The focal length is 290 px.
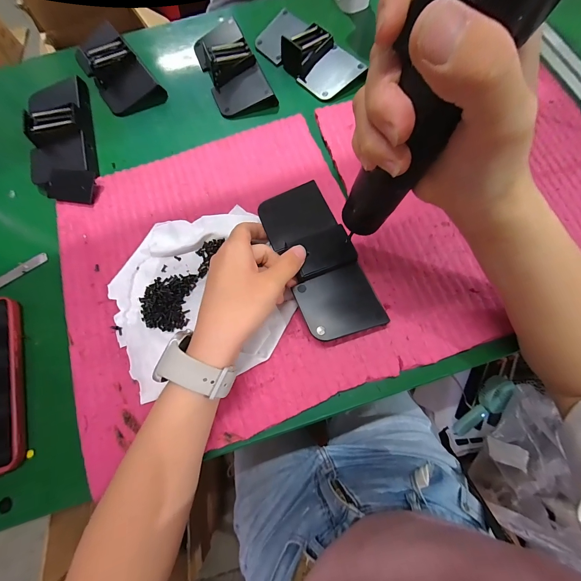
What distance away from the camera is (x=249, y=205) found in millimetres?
326

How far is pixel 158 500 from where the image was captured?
20.4 cm

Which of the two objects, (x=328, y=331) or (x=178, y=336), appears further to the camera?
(x=328, y=331)

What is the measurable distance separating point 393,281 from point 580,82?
38.0 centimetres

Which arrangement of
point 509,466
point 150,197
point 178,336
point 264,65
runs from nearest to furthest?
point 178,336 < point 150,197 < point 264,65 < point 509,466

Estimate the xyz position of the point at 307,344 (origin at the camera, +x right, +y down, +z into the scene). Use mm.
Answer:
(16, 51, 274)

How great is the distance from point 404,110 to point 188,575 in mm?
891

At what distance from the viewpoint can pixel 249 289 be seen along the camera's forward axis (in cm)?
21.7

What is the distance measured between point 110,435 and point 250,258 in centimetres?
20.3

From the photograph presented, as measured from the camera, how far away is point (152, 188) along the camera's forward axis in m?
0.337

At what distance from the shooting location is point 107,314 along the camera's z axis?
11.33 inches

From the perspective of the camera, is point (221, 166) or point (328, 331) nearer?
point (328, 331)

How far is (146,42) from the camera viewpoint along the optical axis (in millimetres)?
431

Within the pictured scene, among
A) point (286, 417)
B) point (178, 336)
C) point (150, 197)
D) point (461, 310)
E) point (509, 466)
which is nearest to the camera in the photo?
point (178, 336)

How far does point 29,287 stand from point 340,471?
467 millimetres

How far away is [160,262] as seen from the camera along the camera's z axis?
30.1cm

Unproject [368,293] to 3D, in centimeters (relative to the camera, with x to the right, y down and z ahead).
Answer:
(7.4, 0.3, 27.2)

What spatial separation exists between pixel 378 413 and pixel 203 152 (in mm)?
464

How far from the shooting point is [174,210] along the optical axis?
0.327 meters

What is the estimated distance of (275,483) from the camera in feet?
1.436

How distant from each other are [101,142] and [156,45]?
182mm

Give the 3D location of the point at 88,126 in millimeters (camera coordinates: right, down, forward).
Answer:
(-259, -210, 370)
